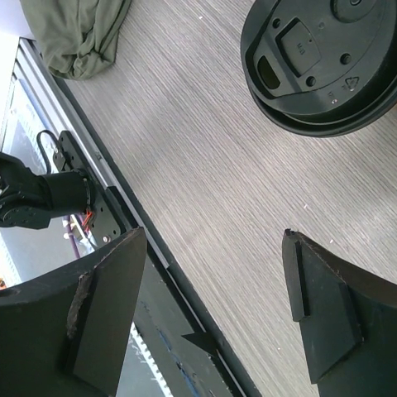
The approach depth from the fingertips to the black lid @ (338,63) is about two inches.
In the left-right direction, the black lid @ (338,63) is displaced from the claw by two inches right.
